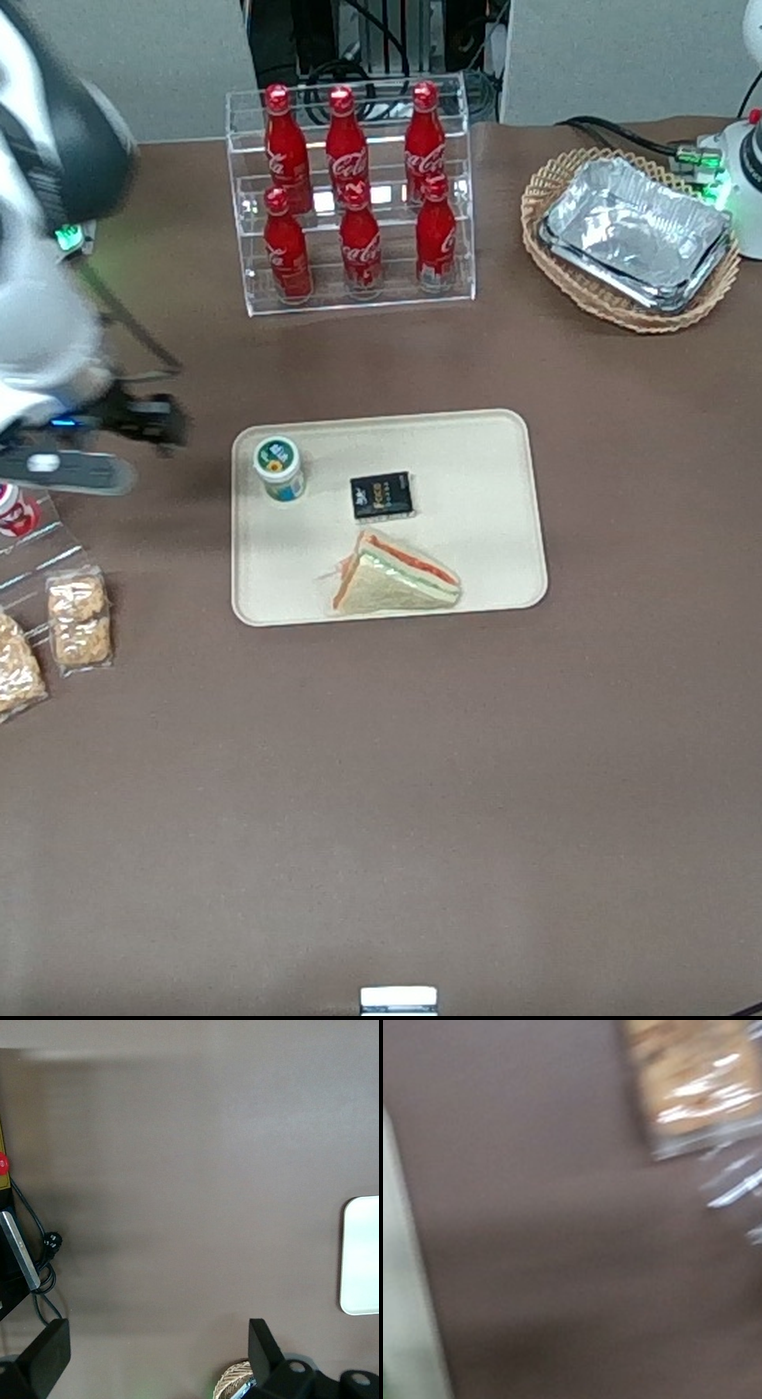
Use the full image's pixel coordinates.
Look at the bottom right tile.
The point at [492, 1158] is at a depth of 42.2 centimetres.
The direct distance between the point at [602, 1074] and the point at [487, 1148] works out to 8.2 centimetres.
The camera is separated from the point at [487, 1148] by 42.1 centimetres.
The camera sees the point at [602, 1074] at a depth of 41.7 centimetres.
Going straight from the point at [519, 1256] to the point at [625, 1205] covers 7.3 centimetres.
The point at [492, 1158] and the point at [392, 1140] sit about 6.1 centimetres from each other.
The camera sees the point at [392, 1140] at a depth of 41.6 centimetres.
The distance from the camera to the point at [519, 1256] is 43.3 centimetres.
